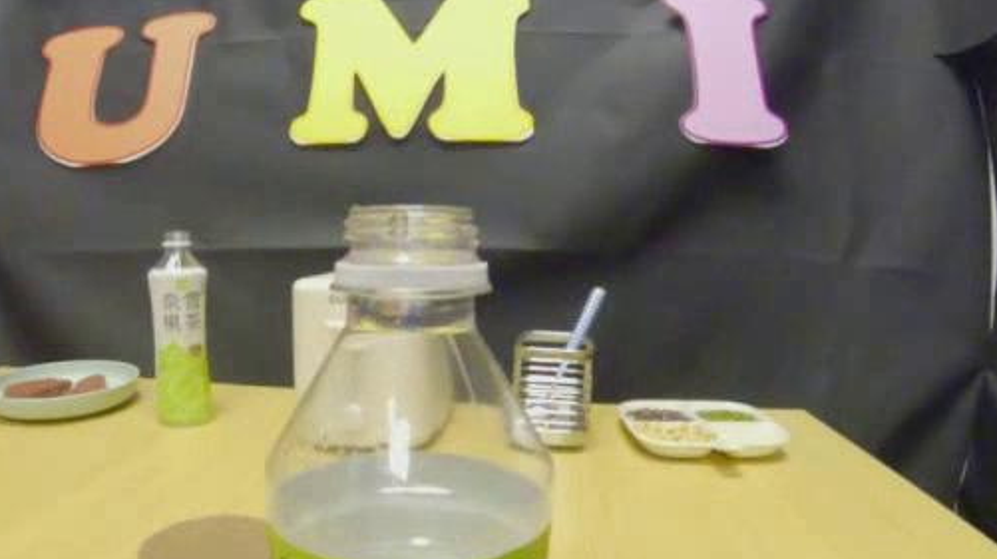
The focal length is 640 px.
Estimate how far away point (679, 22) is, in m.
0.706
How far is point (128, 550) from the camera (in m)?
0.340
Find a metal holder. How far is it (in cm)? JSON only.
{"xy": [552, 372], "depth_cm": 60.9}
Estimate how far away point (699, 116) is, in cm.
72.3
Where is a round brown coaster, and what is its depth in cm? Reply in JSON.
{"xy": [207, 556], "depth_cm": 34.5}
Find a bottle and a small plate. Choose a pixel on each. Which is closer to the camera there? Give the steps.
Bottle: at (410, 456), depth ≈ 11.1 cm
Small plate: at (56, 406), depth ≈ 59.4 cm
Compare the depths: 11.1 < 59.4
Closer to the camera: bottle
